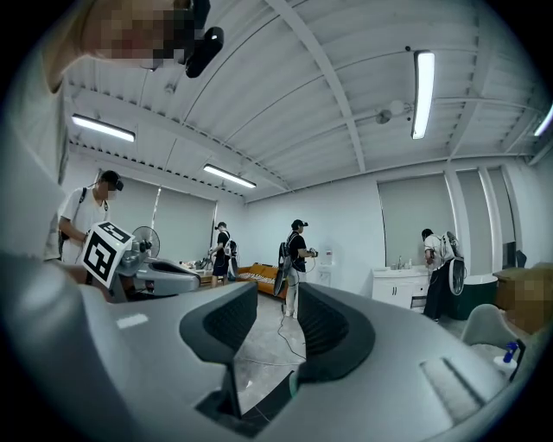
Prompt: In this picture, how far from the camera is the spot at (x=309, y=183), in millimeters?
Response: 2969 millimeters

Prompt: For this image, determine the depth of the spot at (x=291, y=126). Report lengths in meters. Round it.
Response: 1.59 meters

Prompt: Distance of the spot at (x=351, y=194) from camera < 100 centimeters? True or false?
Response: false

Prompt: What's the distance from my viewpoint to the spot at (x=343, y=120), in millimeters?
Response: 1249 millimeters

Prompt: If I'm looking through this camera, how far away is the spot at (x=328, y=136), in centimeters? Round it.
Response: 171 centimeters

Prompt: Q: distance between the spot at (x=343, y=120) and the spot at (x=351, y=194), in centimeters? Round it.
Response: 161 centimeters

